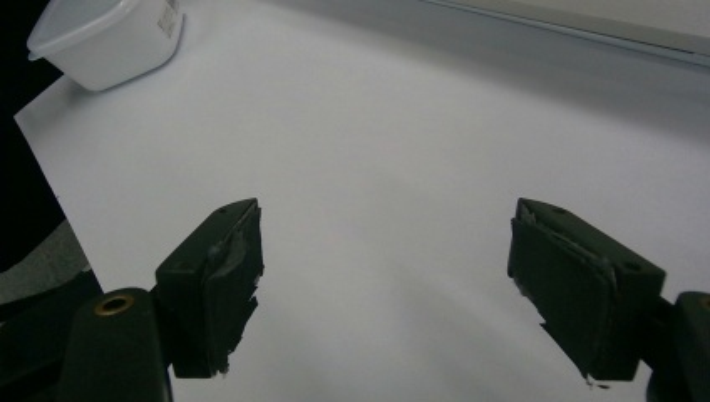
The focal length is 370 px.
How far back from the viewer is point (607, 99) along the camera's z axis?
0.191 m

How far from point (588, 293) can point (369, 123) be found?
0.187m

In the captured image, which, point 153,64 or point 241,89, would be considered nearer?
point 241,89

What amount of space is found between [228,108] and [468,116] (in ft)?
0.623

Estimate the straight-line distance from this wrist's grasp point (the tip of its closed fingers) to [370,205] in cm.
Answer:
9.8

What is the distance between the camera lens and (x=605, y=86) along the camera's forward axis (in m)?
0.195

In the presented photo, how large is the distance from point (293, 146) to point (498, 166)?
133mm

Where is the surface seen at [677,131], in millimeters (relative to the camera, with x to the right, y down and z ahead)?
(154, -33, 172)

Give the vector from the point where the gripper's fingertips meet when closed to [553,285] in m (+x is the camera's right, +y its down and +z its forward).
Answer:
(0.035, 0.012, -0.032)

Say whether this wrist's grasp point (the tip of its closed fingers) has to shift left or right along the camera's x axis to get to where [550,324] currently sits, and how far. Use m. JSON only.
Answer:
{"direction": "right", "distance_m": 0.036}

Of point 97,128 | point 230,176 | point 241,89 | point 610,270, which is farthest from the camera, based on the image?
point 97,128

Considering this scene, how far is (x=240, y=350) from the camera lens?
0.195 metres

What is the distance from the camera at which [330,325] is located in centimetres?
18.5

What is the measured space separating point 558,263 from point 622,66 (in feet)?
0.589

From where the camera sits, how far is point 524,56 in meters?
0.223

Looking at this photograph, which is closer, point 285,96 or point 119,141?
point 285,96

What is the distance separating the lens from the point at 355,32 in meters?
0.289

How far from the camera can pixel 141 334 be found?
5.7cm

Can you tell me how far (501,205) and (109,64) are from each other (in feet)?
1.237

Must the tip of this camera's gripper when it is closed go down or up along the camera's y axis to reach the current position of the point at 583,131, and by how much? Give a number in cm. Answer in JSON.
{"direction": "up", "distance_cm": 4.2}

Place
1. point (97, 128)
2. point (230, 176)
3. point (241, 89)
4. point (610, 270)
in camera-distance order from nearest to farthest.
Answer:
point (610, 270) < point (230, 176) < point (241, 89) < point (97, 128)

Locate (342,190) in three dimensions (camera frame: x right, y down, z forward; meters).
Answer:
(-0.007, -0.006, 0.222)

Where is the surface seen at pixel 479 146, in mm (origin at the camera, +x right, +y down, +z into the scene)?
(70, -30, 204)

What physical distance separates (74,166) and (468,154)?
344 mm

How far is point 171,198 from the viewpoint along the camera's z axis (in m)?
0.268

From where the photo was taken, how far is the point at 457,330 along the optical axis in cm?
16.4
